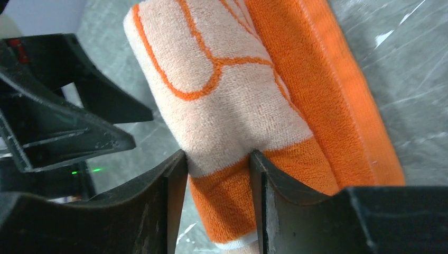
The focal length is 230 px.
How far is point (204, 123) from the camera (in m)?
0.132
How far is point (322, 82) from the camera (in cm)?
15.3
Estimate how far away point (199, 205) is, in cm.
14.5
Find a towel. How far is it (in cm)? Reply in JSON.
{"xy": [252, 72], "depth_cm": 13.8}
